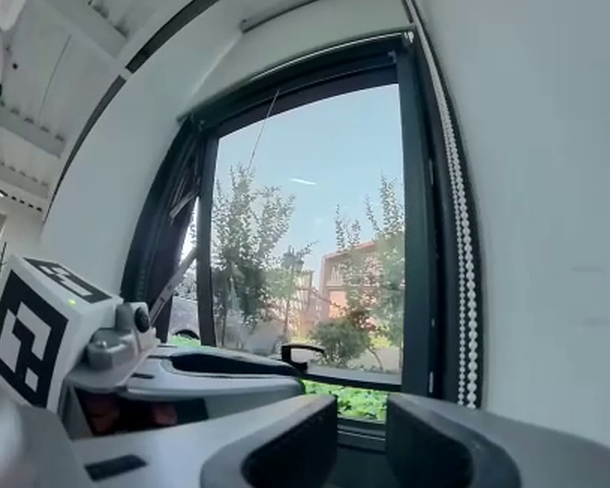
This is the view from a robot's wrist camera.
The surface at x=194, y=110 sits 69.1 centimetres from the camera.
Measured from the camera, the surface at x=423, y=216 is 26.2 centimetres away.
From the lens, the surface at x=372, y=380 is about 42.0 centimetres away.
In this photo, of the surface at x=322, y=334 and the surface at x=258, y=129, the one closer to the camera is the surface at x=322, y=334.
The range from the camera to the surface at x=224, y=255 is 70.7 centimetres.
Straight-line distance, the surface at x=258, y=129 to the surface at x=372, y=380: 79.6 centimetres.
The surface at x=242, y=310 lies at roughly 64.3 centimetres from the camera.
